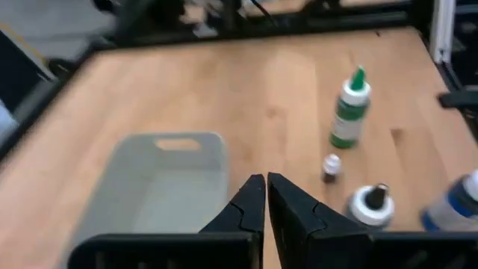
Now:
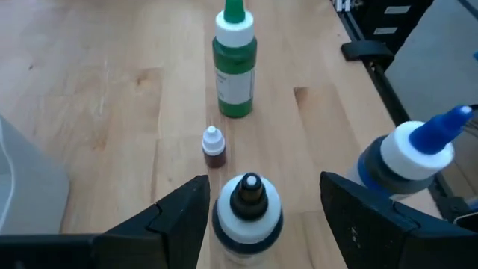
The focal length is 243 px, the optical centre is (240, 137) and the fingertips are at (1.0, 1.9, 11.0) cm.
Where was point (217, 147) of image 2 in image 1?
[335, 169]
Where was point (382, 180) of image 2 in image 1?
[465, 206]
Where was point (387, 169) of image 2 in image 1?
[472, 200]
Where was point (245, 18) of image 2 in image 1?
[363, 86]
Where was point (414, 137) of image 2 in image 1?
out of view
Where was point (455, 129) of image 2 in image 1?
out of view
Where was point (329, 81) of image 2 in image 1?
[424, 124]
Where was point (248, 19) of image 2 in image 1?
[366, 87]
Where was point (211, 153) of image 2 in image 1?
[331, 173]
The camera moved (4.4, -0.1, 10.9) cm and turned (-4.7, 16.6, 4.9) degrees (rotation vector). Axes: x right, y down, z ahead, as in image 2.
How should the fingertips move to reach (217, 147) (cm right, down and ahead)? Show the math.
Match in image 1: (335, 169)
Lens distortion: small
With the camera's turn undone = (335, 169) rotated by (4.7, -16.6, -4.9) degrees = (261, 143)
Disparity in x = 261 − 217 = 44 px
Pixels from centre = 261 − 240 = 21 px
Depth = (focal length × move right − pixels from centre × move ahead) / disparity = (243 × 4.4 − 21 × 10.9) / 44 = (1069.2 − 228.9) / 44 = 840.3 / 44 = 19.1 cm
Right of the camera = (x − centre x) × depth / focal length = (217 − 240) × 19.1 / 243 = -1.8 cm
Down from the camera = (y − centre y) × depth / focal length = (147 − 137) × 19.1 / 243 = 0.8 cm
From the fingertips = (right, down, depth) − fingertips = (-1.8, 0.8, 19.1) − (1.0, 1.9, 11.0) = (-2.8, -1.1, 8.1) cm
Would the fingertips close on that exact spot? no
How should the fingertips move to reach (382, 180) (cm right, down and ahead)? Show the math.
Match in image 1: (465, 206)
Lens distortion: small, but there's too little parallax to triangulate reliably
Depth by eye ≈ 12.7 cm
Right of the camera = (x − centre x) × depth / focal length = (382 − 240) × 12.7 / 243 = 7.4 cm
Down from the camera = (y − centre y) × depth / focal length = (180 − 137) × 12.7 / 243 = 2.2 cm
From the fingertips = (right, down, depth) − fingertips = (7.4, 2.2, 12.7) − (1.0, 1.9, 11.0) = (6.4, 0.3, 1.7) cm
Would the fingertips close on that exact spot? no
